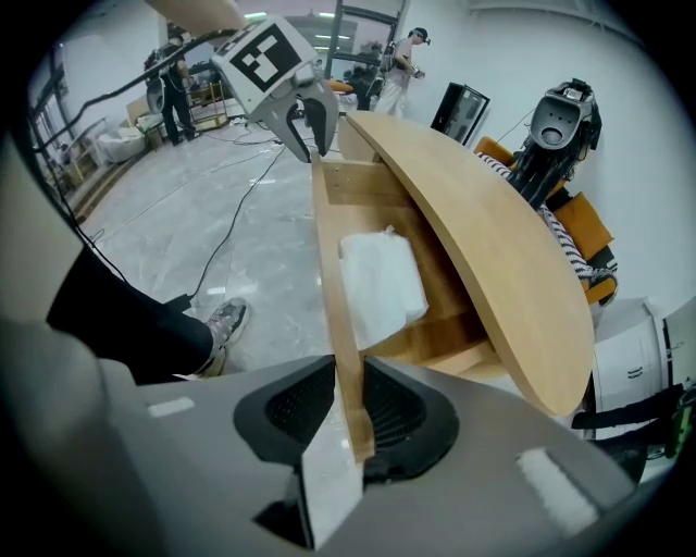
Operator: How far does the surface at (291, 238) lie from the point of view of this shot in centimeters?
Robot: ~67 cm.
Operator: Point to a curved tabletop. It may not be in the frame, in which case answer "N/A".
Robot: (488, 249)
